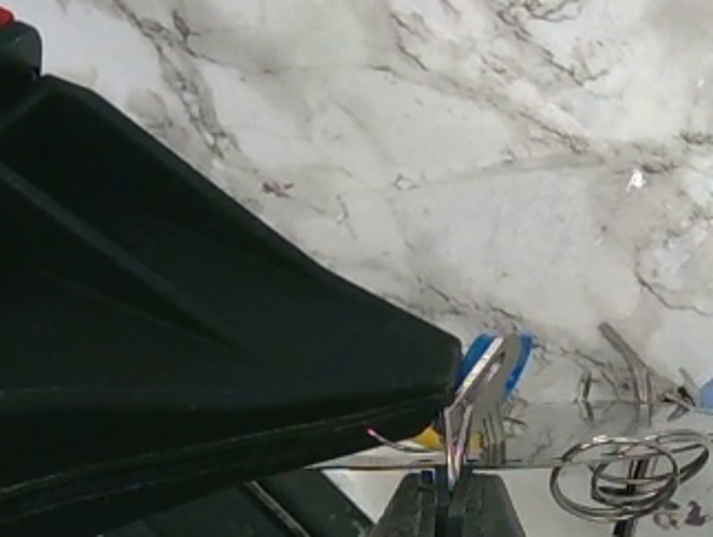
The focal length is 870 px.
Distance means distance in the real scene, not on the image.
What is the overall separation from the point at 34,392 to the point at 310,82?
0.971ft

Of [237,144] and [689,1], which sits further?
[237,144]

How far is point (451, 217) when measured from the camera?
0.360 m

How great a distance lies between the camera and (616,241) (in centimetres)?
33.3

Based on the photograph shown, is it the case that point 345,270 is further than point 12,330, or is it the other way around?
point 345,270

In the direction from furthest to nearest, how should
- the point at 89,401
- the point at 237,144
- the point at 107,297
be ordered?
1. the point at 237,144
2. the point at 107,297
3. the point at 89,401

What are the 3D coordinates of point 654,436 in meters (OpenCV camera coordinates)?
(0.111, 0.062, 0.307)

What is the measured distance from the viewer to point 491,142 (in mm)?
358

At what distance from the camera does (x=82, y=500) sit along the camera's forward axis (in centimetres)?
12.7

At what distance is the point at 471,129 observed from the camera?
362 millimetres

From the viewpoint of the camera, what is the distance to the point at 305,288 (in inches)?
5.93

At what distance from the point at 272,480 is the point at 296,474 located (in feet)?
0.040

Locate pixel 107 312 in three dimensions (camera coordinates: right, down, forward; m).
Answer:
(-0.036, 0.007, 0.136)

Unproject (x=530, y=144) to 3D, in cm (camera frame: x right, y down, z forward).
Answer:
(7.1, -5.0, 35.1)

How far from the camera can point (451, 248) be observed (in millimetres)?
358

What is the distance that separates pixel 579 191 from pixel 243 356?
0.774ft

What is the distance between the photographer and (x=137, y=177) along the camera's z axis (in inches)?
5.94

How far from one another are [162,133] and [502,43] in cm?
15.8

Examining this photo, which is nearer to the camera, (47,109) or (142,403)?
(142,403)

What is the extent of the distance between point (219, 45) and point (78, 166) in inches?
10.70

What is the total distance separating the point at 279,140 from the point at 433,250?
0.086 m

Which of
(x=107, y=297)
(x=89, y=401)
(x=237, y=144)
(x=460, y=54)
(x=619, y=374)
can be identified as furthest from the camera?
(x=237, y=144)

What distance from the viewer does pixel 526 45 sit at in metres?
0.357
